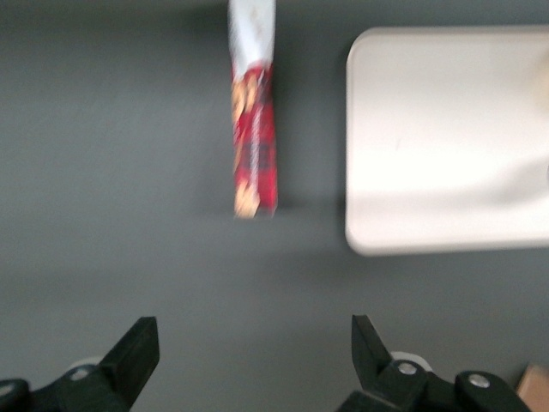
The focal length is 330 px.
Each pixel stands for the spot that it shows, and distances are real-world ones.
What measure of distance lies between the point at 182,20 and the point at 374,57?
22.8 centimetres

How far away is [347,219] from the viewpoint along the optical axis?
1.416 feet

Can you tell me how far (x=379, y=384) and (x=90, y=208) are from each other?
0.41 m

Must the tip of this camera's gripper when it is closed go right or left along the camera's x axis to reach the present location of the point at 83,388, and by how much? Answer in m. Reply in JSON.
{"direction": "left", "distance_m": 0.043}

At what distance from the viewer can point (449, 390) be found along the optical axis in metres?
0.10

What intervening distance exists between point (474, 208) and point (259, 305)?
0.32 metres

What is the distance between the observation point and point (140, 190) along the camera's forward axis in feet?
1.34

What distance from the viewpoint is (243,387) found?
47.0 cm

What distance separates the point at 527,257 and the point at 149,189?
1.700 feet

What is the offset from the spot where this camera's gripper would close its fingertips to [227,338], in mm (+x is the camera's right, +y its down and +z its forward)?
(-55, 123, 291)

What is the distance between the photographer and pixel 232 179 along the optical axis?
0.41m

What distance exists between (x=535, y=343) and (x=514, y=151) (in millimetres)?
288

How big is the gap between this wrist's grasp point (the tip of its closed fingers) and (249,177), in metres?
0.19

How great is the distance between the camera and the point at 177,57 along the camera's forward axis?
0.39 meters

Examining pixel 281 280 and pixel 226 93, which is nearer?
pixel 226 93

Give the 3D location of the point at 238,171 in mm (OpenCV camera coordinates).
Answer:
(-40, -41, 349)

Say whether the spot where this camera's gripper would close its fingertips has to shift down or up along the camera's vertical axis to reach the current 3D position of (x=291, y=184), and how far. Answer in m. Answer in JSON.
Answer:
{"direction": "up", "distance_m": 0.085}

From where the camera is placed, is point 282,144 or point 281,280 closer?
point 282,144

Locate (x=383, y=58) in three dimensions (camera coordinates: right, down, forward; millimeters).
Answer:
(128, -182, 397)

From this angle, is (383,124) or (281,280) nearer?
(383,124)

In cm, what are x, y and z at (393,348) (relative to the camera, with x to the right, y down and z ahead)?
(16.7, 19.7, 47.4)

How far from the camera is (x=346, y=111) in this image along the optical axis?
1.335 ft

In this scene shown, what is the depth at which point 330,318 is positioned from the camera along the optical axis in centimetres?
45.9

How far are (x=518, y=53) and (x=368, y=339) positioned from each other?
45.5 cm

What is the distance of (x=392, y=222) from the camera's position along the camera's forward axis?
17.19 inches
